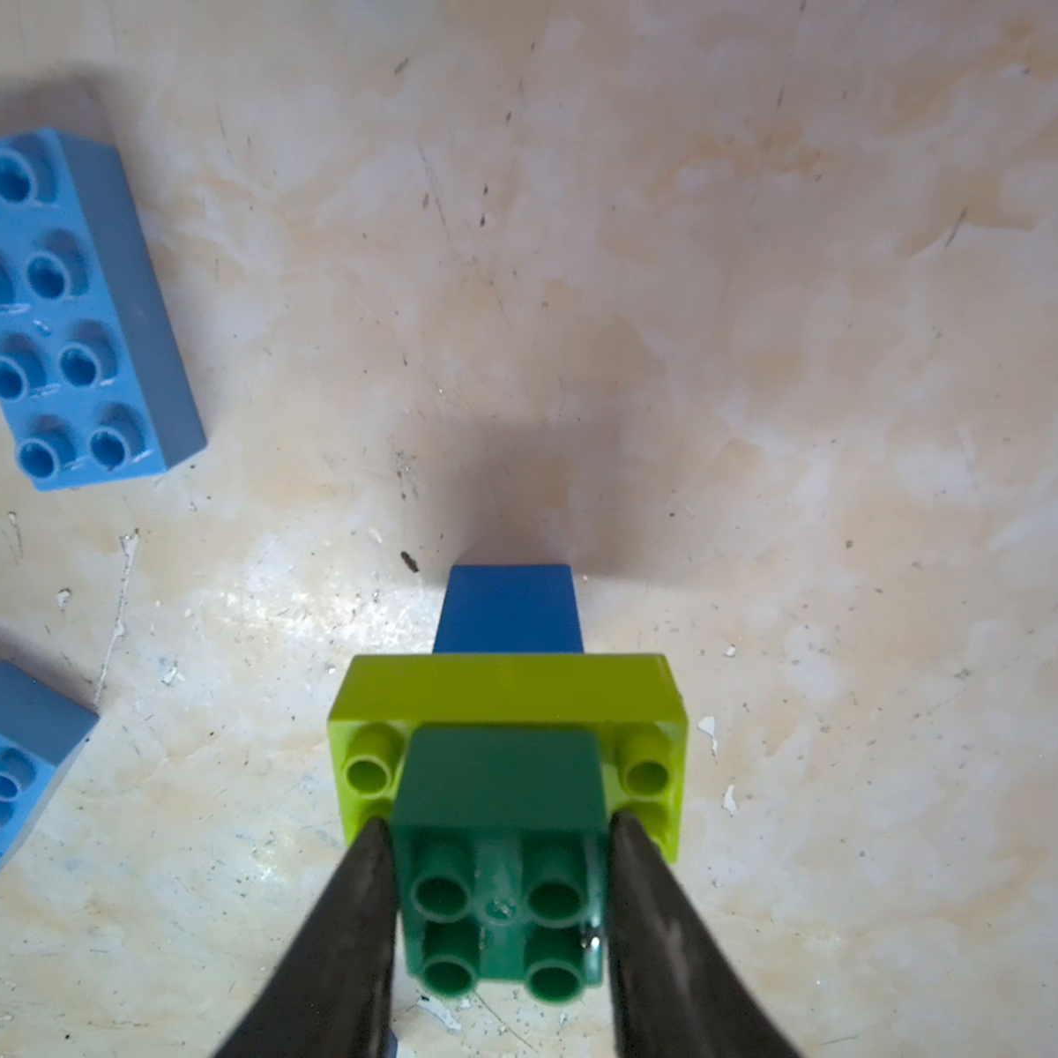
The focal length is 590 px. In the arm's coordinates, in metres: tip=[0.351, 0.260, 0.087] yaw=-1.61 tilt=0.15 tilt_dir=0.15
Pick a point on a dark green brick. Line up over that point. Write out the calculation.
Dark green brick: pixel (500, 906)
Where the gripper would land: (501, 850)
Error right in the image ≈ 0.000 m
Error up in the image ≈ 0.003 m
Image right, in the arm's axes = (cos(yaw), sin(yaw)) = (cos(-1.61), sin(-1.61)) = (-0.039, -0.999)
Image up, in the arm's axes = (-sin(yaw), cos(yaw)) = (0.999, -0.039)
Move = error right × image right + error up × image up = 0.000 × (-0.039, -0.999) + 0.003 × (0.999, -0.039) = (0.003, 0.000) m
Target = tip + move = (0.351, 0.260) + (0.003, 0.000) = (0.354, 0.260) m
Length of the move = √(0.003² + 0.000²) = 0.003 m
Lined up before the move (within 0.02 m)? 0.003 < 0.02, so yes
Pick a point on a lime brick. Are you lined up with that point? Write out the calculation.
Lime brick: pixel (496, 687)
Where the gripper would land: (501, 850)
Error right in the image ≈ -0.002 m
Error up in the image ≈ 0.022 m
Image right, in the arm's axes = (cos(yaw), sin(yaw)) = (cos(-1.61), sin(-1.61)) = (-0.039, -0.999)
Image up, in the arm's axes = (-sin(yaw), cos(yaw)) = (0.999, -0.039)
Move = error right × image right + error up × image up = -0.002 × (-0.039, -0.999) + 0.022 × (0.999, -0.039) = (0.022, 0.001) m
Target = tip + move = (0.351, 0.260) + (0.022, 0.001) = (0.373, 0.261) m
Length of the move = √(0.022² + 0.001²) = 0.022 m
Lined up (within 0.02 m)? 0.022 ≥ 0.02, so no
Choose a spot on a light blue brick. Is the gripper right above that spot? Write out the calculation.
Light blue brick: pixel (55, 301)
Where the gripper would land: (501, 850)
Error right in the image ≈ -0.090 m
Error up in the image ≈ 0.078 m
Image right, in the arm's axes = (cos(yaw), sin(yaw)) = (cos(-1.61), sin(-1.61)) = (-0.039, -0.999)
Image up, in the arm's axes = (-sin(yaw), cos(yaw)) = (0.999, -0.039)
Move = error right × image right + error up × image up = -0.090 × (-0.039, -0.999) + 0.078 × (0.999, -0.039) = (0.081, 0.087) m
Target = tip + move = (0.351, 0.260) + (0.081, 0.087) = (0.432, 0.347) m
Length of the move = √(0.081² + 0.087²) = 0.119 m
Lined up (within 0.02 m)? 0.119 ≥ 0.02, so no
